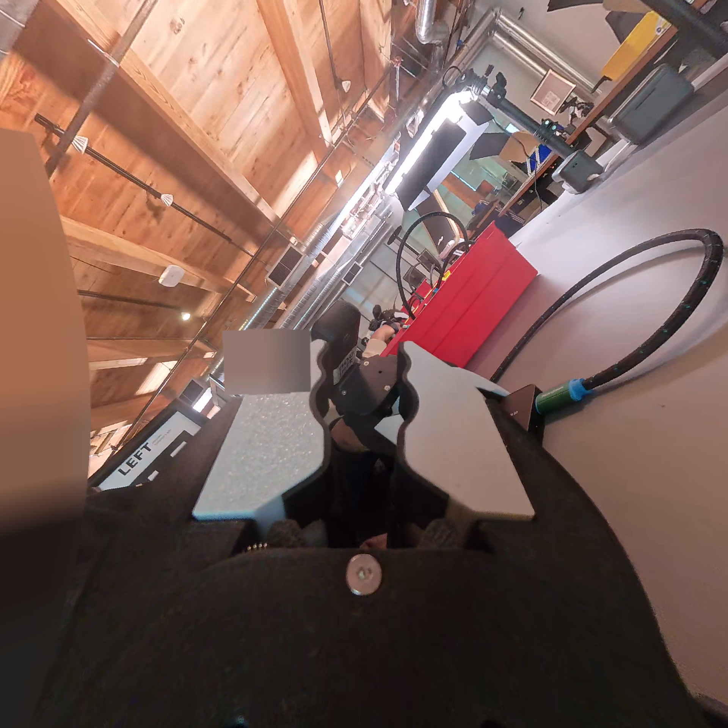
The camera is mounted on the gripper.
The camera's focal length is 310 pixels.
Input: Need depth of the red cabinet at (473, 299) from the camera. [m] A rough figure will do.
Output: 0.44 meters.
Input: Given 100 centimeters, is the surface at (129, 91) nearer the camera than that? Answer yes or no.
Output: No.
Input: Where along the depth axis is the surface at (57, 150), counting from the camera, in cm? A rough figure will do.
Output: 168 centimeters.
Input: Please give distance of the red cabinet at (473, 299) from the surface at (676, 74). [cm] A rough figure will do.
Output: 40 centimeters.
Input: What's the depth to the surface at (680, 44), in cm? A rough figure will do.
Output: 131 centimeters.
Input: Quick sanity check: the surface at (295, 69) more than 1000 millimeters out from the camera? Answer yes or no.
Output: Yes.
